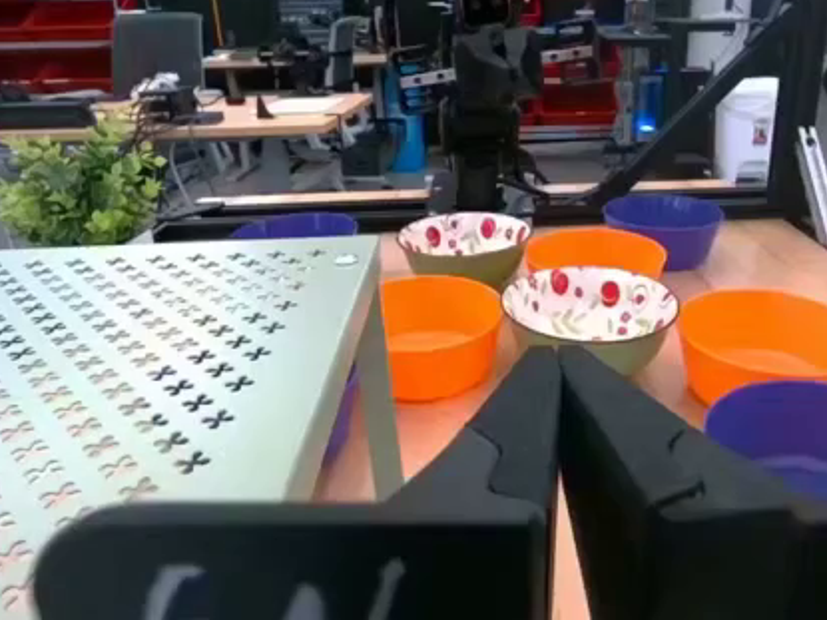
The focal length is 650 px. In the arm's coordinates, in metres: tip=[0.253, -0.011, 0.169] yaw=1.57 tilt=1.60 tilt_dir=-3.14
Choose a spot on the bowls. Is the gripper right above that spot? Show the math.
Bowls: at (592, 304)
Where the gripper would land: (557, 542)
Gap right in the picture ≈ 0.054 m
Gap up in the picture ≈ 0.353 m
Picture right, in the arm's axes = (cos(yaw), sin(yaw)) = (cos(1.57), sin(1.57)) = (0.001, 1.000)
Picture up, in the arm's axes = (-sin(yaw), cos(yaw)) = (-1.000, 0.001)
Move = gap right * picture right + gap up * picture up = 0.054 * (0.001, 1.000) + 0.353 * (-1.000, 0.001) = (-0.353, 0.054) m
New position = tip + move = (0.253, -0.011) + (-0.353, 0.054) = (-0.100, 0.043) m
Distance to move = sqrt((-0.353)^2 + 0.054^2) = 0.357 m
Lined up (within 0.02 m)? 0.357 >= 0.02, so no
